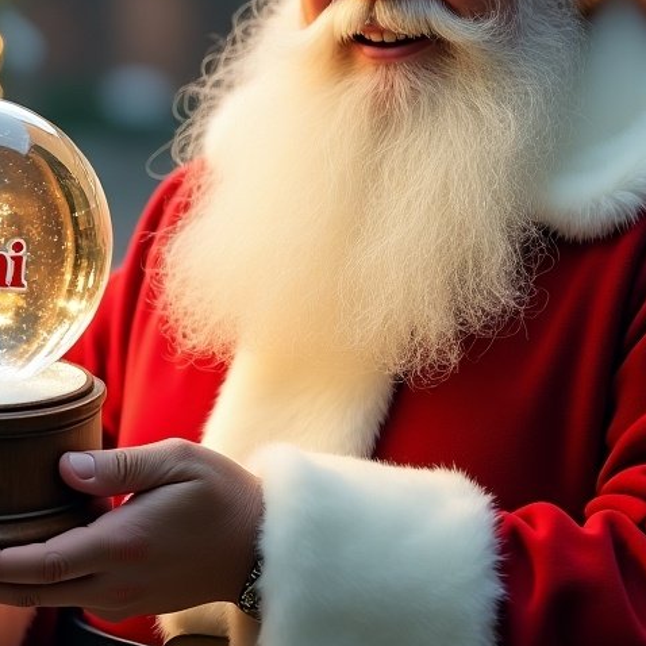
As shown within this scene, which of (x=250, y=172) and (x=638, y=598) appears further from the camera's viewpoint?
(x=250, y=172)

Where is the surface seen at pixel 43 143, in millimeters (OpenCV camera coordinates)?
(-232, -149, 1311)

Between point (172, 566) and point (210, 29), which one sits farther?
point (210, 29)

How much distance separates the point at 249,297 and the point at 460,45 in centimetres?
32

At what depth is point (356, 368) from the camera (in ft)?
4.93

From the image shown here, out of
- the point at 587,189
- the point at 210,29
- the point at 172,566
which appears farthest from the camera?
the point at 210,29

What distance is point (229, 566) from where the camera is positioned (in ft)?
4.13

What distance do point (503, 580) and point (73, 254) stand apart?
0.43m

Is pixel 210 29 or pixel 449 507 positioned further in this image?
pixel 210 29

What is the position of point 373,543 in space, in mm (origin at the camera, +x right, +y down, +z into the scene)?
(39, 173, 1272)

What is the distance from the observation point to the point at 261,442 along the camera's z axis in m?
1.49

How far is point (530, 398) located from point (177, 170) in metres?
0.64

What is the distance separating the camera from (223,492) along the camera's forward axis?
1231 millimetres

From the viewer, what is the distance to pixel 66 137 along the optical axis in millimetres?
1388

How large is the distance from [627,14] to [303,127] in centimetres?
34

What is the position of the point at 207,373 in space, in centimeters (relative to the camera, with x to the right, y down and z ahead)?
(-12, 5, 161)

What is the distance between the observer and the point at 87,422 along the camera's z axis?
1278mm

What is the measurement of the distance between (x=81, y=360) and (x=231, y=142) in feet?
1.00

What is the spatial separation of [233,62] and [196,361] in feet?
1.48

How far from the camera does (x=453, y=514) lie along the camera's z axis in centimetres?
128

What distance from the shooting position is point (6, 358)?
4.33ft

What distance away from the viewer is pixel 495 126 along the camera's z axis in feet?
4.99

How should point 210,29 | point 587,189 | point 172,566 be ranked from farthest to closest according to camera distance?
point 210,29 → point 587,189 → point 172,566
